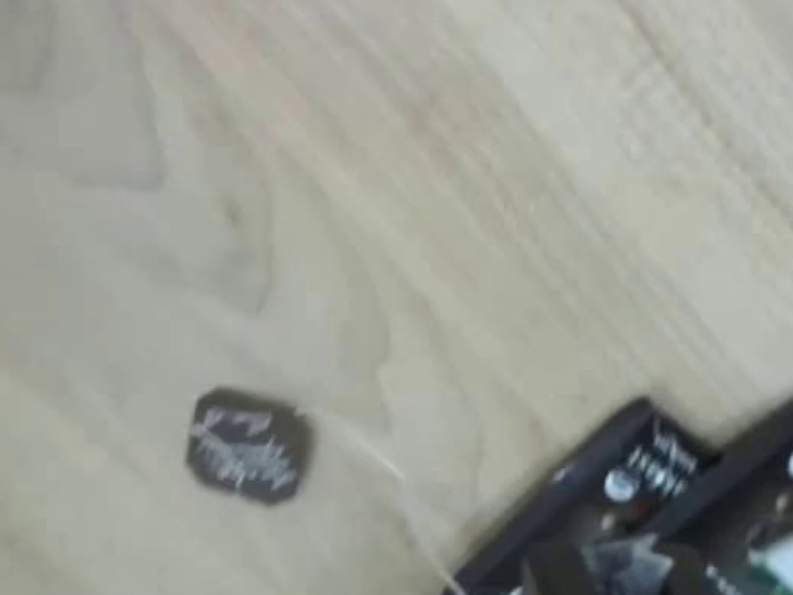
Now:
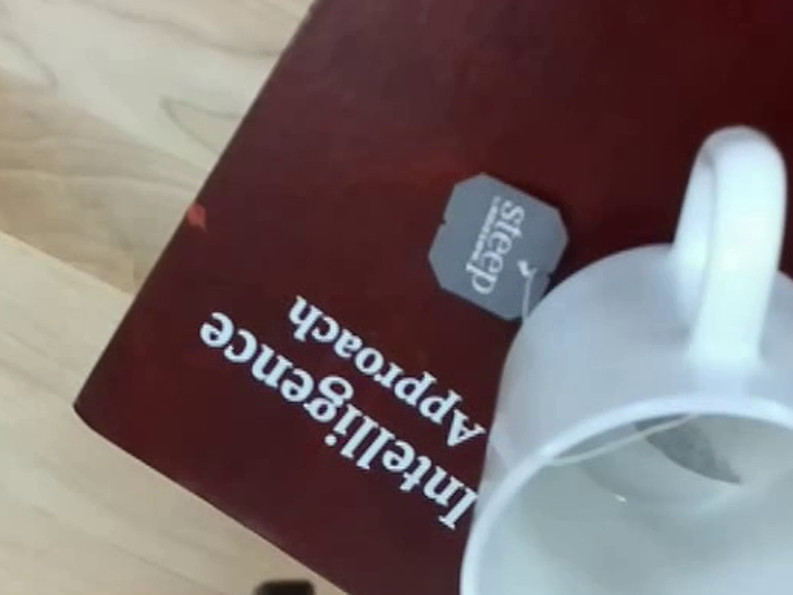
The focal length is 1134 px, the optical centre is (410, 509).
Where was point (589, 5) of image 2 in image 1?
out of view
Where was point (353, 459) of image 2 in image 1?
out of view
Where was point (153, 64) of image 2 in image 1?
out of view
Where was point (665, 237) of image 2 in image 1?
out of view
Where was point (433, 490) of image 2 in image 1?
out of view
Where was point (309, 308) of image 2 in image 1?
out of view
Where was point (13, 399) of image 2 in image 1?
out of view
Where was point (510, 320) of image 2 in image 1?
out of view
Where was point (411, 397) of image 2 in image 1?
out of view
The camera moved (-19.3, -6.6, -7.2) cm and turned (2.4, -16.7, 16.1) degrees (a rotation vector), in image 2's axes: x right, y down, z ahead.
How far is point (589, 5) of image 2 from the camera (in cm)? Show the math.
Match in image 1: out of view, so can't triangulate
Estimated depth ~ 22.9 cm
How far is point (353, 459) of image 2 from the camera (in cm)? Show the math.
Match in image 1: out of view, so can't triangulate
Estimated depth ~ 28.8 cm
